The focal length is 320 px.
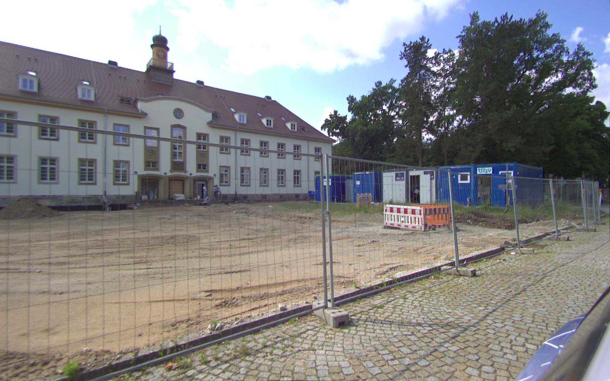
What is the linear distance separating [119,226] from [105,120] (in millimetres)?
19949

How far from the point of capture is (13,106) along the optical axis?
27.9 m

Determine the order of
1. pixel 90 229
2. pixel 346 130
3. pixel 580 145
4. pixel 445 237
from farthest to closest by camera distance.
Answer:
pixel 346 130 → pixel 580 145 → pixel 90 229 → pixel 445 237

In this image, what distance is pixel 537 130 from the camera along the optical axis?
3568 cm

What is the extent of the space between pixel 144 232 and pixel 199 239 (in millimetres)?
3347

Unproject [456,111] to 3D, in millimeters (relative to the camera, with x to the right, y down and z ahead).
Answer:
(20098, -9380, 40826)

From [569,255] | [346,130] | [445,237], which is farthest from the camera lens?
[346,130]

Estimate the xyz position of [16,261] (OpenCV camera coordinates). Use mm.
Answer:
(-7884, 1991, 8736)

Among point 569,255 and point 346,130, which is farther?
point 346,130

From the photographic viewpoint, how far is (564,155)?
4653 centimetres

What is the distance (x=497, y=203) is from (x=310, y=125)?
3671cm

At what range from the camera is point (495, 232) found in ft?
44.1

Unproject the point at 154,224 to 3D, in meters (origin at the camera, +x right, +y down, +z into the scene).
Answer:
(-8.35, 2.08, 17.96)

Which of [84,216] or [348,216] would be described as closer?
[348,216]

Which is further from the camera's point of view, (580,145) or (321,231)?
(580,145)

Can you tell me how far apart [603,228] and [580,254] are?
762 cm

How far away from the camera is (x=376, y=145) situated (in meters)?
71.1

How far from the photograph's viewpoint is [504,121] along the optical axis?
35327mm

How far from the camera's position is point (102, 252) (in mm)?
10190

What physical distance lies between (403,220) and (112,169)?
29898mm

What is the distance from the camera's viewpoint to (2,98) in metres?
27.4

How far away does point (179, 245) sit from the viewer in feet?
37.0

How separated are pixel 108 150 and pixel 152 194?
6533 mm
